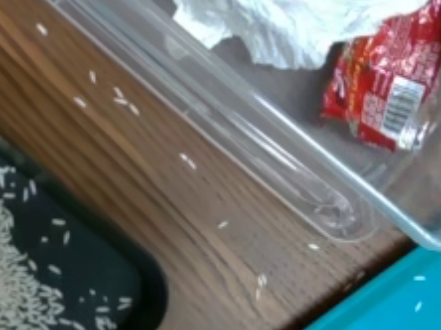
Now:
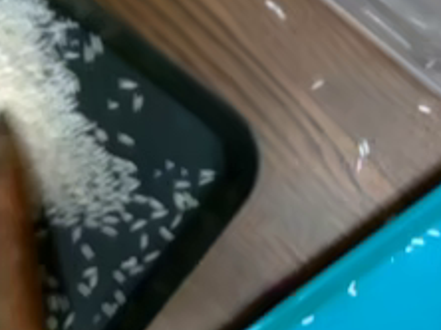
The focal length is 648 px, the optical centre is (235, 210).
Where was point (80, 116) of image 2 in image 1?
[13, 248]
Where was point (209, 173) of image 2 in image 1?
[126, 300]
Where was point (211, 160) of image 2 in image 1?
[129, 288]
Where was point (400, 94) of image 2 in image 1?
[293, 233]
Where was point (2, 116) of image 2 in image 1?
out of view
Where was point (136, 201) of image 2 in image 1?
[60, 324]
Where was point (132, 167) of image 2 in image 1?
[58, 294]
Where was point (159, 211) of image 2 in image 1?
out of view
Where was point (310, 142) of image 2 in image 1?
[216, 273]
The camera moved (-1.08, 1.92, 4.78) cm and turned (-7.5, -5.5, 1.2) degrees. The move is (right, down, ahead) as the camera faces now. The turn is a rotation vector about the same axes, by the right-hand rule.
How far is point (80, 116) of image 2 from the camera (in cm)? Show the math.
Same point in image 1: (13, 248)
Lens distortion: small
Without the rotation = (13, 248) rotated by (7.5, 5.5, -1.2) degrees = (80, 167)
Shift in y = 167 − 116 = 51 px
Pixels from centre = 167 − 210 = -43 px
Depth = (focal length × move down − pixels from centre × move ahead) ÷ shift = (648 × 1.92 − (-43) × 4.78) ÷ 51 = (1244.16 − (-205.54)) ÷ 51 = 1449.7 ÷ 51 = 28.4 cm
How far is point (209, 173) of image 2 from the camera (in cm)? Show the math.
Same point in image 1: (126, 300)
Lens distortion: small
Without the rotation = (126, 300) rotated by (7.5, 5.5, -1.2) degrees = (191, 216)
Shift in y = 216 − 173 = 43 px
Pixels from centre = 216 − 210 = 6 px
Depth = (focal length × move down − pixels from centre × move ahead) ÷ shift = (648 × 1.92 − 6 × 4.78) ÷ 43 = (1244.16 − 28.68) ÷ 43 = 1215.48 ÷ 43 = 28.3 cm
